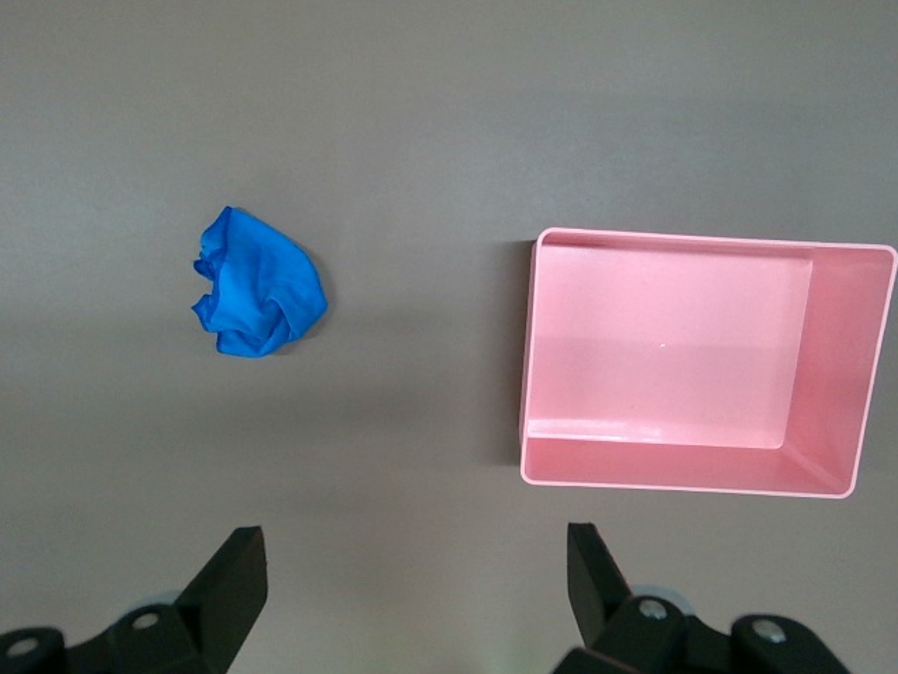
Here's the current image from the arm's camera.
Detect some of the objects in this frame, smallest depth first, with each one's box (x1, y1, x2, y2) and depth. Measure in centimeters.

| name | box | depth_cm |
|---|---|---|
| blue cloth | [192, 206, 328, 357] | 54.6 |
| pink plastic bin | [521, 229, 897, 497] | 59.3 |

